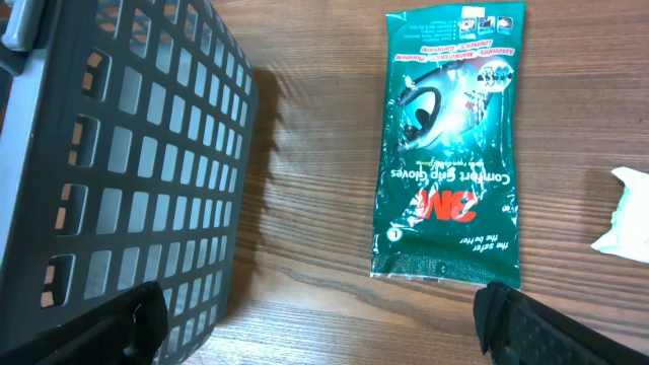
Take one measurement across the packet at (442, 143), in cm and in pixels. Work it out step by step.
Real size ~ 12.8 cm
Edges: (382, 143), (512, 145)
Size in the image = sqrt((512 - 382)**2 + (145 - 143)**2) = 130 px
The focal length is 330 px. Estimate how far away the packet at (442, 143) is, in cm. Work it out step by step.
Distance = focal length * real size / size in the image = 330 * 12.8 / 130 = 32.5 cm
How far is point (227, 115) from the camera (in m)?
0.322
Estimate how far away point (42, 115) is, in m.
0.142
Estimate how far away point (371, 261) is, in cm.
34.5
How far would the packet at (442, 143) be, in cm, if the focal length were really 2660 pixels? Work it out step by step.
Distance = focal length * real size / size in the image = 2660 * 12.8 / 130 = 261.9 cm
